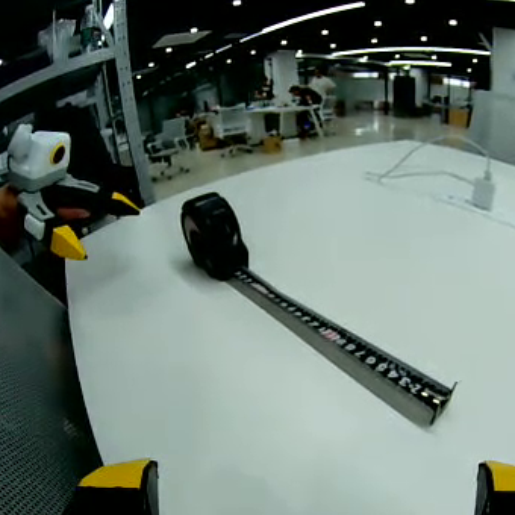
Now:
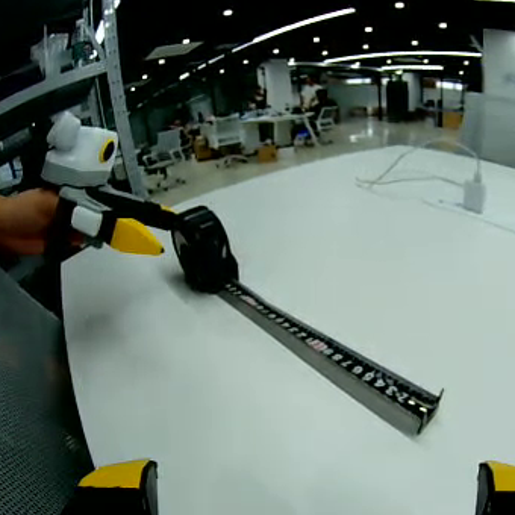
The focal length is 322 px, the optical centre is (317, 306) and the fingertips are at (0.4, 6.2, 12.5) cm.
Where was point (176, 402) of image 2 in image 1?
[185, 390]
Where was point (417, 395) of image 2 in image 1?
[430, 387]
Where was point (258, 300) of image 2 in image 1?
[269, 288]
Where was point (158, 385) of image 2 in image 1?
[163, 373]
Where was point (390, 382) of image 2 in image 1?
[403, 373]
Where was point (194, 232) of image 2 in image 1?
[205, 218]
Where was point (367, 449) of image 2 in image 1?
[379, 439]
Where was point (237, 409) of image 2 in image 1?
[247, 398]
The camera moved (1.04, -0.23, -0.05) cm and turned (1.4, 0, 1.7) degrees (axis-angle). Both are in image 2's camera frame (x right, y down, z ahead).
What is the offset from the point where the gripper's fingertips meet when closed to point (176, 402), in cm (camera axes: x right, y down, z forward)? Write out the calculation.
Match in image 1: (185, 390)
Lens distortion: too large to triangulate
Depth ≈ 21.3 cm
Right of the camera ≈ -10.3 cm
Down from the camera ≈ 7.1 cm
Offset = (right, down, depth) - fingertips = (-10.3, 7.1, 21.3) - (0.4, 6.2, 12.5) = (-10.7, 0.9, 8.8) cm
Would closing now pinch that exact spot? no
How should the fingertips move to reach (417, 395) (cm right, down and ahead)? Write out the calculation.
Match in image 1: (430, 387)
Lens distortion: too large to triangulate
Depth ≈ 19.3 cm
Right of the camera ≈ 6.4 cm
Down from the camera ≈ 5.7 cm
Offset = (right, down, depth) - fingertips = (6.4, 5.7, 19.3) - (0.4, 6.2, 12.5) = (6.0, -0.5, 6.8) cm
Would closing now pinch that exact spot? no
